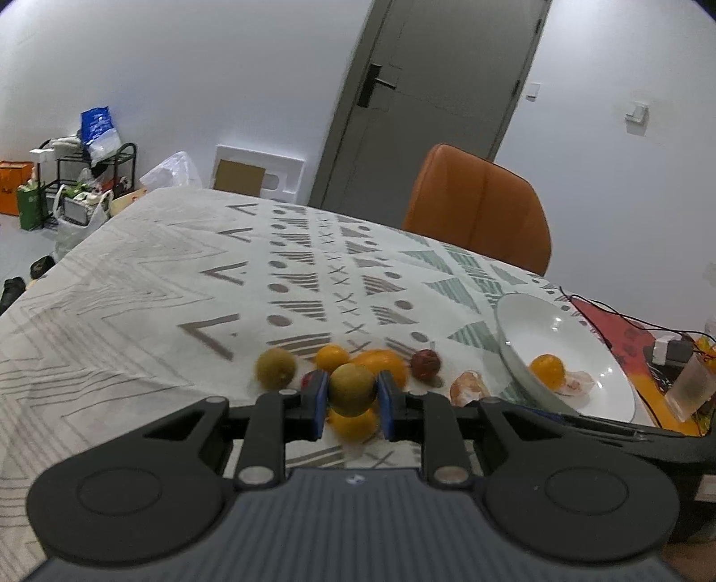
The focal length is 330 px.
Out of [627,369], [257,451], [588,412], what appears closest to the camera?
[257,451]

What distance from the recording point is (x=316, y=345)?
245mm

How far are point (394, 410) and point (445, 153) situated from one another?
2.432 feet

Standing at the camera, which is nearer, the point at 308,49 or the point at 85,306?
the point at 85,306

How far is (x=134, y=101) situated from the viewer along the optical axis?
120.9cm

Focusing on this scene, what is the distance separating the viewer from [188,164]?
133.8 cm

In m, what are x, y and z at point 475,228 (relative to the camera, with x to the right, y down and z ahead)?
(0.315, -0.183, 0.821)

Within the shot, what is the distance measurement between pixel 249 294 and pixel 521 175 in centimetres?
156.1

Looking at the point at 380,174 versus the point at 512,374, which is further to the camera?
the point at 380,174

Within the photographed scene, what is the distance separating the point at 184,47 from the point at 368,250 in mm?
1600

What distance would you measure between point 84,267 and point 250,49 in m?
1.52

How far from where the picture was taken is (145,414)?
155mm

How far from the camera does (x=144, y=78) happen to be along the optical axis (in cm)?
115.4

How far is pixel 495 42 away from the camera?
1238 millimetres

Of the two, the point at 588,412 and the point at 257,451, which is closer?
the point at 257,451

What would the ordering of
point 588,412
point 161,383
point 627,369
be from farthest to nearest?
point 627,369
point 588,412
point 161,383

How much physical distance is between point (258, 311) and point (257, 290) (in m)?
0.03

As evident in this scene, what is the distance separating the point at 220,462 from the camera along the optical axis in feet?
0.25

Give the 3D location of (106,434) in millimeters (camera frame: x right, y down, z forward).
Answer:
(-137, 74, 134)

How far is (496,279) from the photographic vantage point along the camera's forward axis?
47.4cm

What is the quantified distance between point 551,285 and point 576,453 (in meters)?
0.59

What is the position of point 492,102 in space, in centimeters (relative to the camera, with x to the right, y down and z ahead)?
(73.8, -104.6, 144.1)

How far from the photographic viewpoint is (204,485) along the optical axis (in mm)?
52
